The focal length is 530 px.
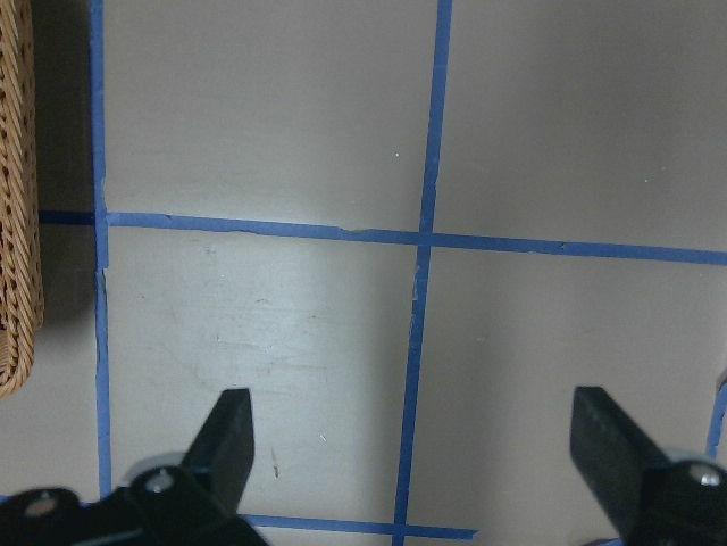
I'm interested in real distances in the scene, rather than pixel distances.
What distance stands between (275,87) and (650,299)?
315 mm

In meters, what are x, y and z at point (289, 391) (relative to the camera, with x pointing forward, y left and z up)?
(0.412, 0.065, -0.093)

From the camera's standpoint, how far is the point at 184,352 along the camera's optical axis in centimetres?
40.6

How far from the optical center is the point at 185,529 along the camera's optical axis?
8.0cm

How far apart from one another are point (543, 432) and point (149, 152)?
1.192 ft

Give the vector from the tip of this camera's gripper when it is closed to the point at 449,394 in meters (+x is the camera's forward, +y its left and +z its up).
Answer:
(0.252, -0.048, -0.056)

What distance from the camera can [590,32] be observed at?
0.364 metres

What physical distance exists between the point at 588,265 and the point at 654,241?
0.165 ft

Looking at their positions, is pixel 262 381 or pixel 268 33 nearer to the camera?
pixel 268 33

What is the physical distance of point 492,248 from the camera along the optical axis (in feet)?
1.284

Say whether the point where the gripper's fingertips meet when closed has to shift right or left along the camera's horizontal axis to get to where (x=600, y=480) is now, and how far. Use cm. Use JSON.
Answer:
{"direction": "right", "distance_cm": 4.3}

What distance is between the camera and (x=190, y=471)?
0.106 meters

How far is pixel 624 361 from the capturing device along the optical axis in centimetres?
40.5

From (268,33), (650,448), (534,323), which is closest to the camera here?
(650,448)

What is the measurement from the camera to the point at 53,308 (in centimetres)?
40.1

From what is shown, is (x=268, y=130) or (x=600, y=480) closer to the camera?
(x=600, y=480)

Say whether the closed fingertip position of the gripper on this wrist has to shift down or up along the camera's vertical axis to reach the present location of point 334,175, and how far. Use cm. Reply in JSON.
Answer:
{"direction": "up", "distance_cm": 10.7}

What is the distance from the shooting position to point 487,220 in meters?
0.387

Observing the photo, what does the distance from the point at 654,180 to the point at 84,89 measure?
410 millimetres

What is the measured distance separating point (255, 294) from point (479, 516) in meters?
0.254

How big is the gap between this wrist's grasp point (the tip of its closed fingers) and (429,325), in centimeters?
24.5

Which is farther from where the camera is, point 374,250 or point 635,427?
point 374,250

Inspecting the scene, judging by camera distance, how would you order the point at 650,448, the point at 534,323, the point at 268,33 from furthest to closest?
the point at 534,323
the point at 268,33
the point at 650,448

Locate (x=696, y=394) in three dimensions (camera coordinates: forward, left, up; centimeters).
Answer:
(41.0, -25.1, -9.5)

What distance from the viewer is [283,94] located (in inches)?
14.66

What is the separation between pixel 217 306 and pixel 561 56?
0.305 m

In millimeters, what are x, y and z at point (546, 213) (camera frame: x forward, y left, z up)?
(386, -127, 42)
